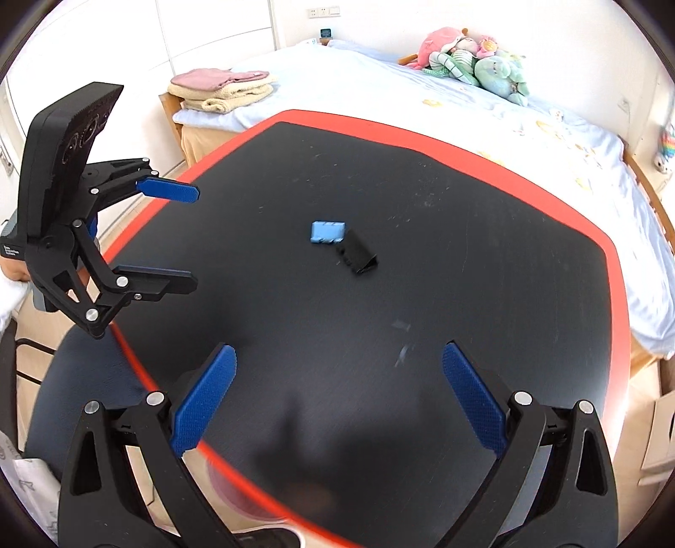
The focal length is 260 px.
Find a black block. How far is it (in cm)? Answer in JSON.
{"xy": [357, 255], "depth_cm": 24.4}
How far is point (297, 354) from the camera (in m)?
0.20
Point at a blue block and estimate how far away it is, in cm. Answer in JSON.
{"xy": [328, 232], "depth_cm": 25.5}
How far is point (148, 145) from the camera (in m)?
1.01
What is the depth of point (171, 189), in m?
0.16
